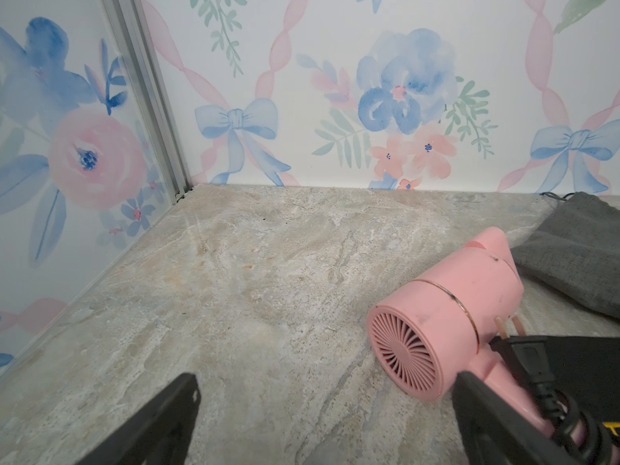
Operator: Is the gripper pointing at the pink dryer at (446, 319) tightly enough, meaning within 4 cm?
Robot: No.
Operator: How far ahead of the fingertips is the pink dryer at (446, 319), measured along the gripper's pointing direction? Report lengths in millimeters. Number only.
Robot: 65
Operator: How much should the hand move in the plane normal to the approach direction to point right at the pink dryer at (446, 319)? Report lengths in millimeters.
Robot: right by 76; down by 35
